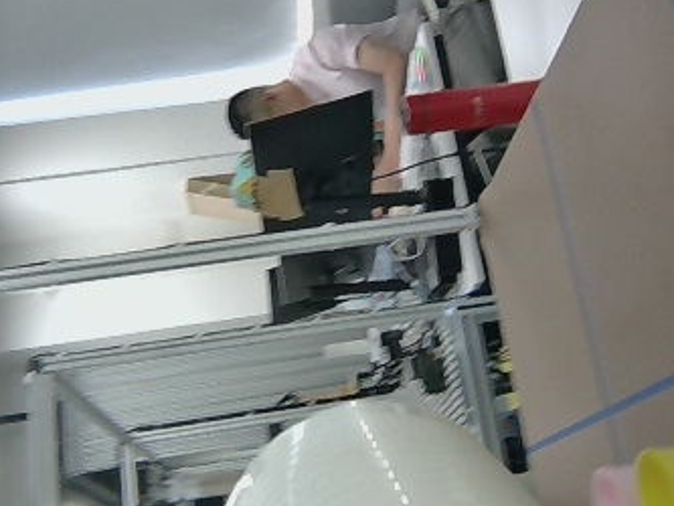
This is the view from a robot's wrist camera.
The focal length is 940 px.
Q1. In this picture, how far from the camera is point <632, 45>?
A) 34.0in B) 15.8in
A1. A

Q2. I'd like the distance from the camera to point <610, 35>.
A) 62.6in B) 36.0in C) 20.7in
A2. B

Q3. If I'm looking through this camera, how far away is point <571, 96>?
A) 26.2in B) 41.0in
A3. B

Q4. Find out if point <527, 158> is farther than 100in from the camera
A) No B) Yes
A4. A

